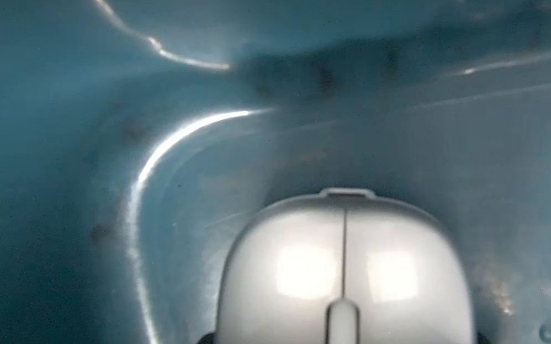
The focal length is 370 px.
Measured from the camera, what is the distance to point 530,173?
77 millimetres

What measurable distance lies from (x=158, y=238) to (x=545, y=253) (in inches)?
3.80

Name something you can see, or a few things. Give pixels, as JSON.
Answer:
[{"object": "grey mouse", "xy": [343, 276]}]

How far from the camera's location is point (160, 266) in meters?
0.107

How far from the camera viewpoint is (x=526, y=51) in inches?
2.79

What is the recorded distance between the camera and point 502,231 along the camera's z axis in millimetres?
81

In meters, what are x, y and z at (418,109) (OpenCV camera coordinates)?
(0.033, -0.013, 0.080)

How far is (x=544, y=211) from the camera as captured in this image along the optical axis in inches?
3.06

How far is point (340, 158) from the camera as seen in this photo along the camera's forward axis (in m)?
0.087

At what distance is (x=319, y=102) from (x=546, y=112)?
2.02 inches

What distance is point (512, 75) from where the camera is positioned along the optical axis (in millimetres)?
73

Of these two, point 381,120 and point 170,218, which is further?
point 170,218

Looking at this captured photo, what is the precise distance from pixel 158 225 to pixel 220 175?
0.069 feet

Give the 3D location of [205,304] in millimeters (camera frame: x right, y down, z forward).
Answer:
(-17, 32, 105)

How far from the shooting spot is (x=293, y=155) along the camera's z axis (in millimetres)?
91

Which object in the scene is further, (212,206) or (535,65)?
(212,206)

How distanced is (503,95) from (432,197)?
0.027 m

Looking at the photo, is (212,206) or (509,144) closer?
(509,144)
